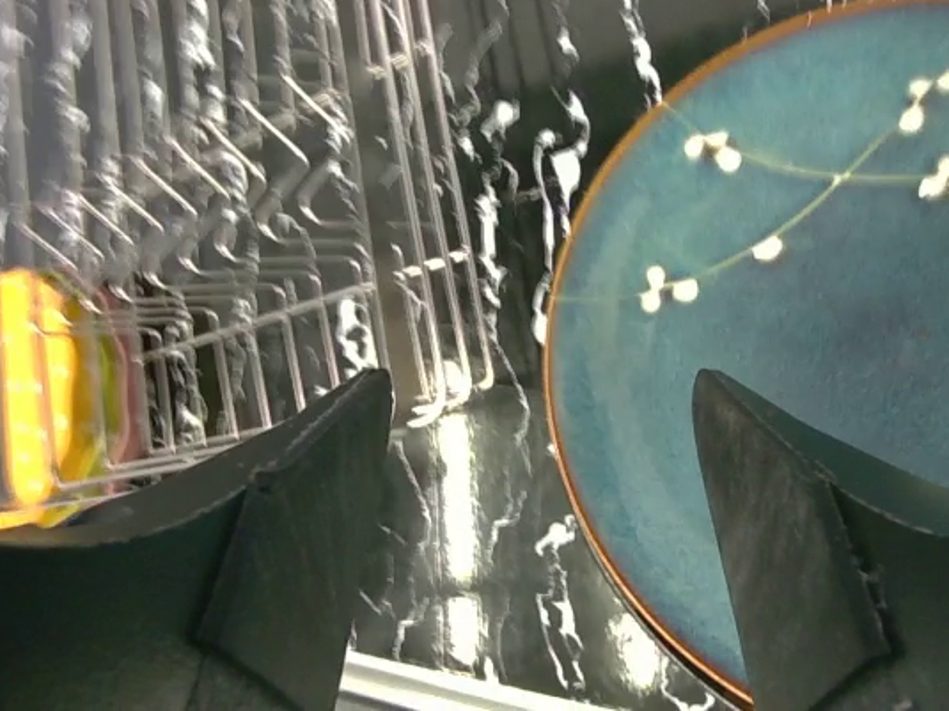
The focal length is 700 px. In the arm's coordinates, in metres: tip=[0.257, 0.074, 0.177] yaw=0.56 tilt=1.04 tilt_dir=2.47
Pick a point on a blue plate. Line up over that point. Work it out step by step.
Blue plate: pixel (854, 218)
Going straight down, the gripper lands at: (683, 369)
Offset right in the picture ≈ 0.054 m
Offset up in the picture ≈ 0.048 m
Picture right, in the arm's axes = (cos(yaw), sin(yaw)) = (cos(0.56), sin(0.56)) = (0.847, 0.531)
Picture up, in the arm's axes = (-sin(yaw), cos(yaw)) = (-0.531, 0.847)
Move = offset right × picture right + offset up × picture up = 0.054 × (0.847, 0.531) + 0.048 × (-0.531, 0.847) = (0.020, 0.069) m
Target = tip + move = (0.257, 0.074) + (0.020, 0.069) = (0.277, 0.143) m
Length of the move = √(0.020² + 0.069²) = 0.072 m
Lined up before the move (within 0.02 m)? 0.072 ≥ 0.02, so no
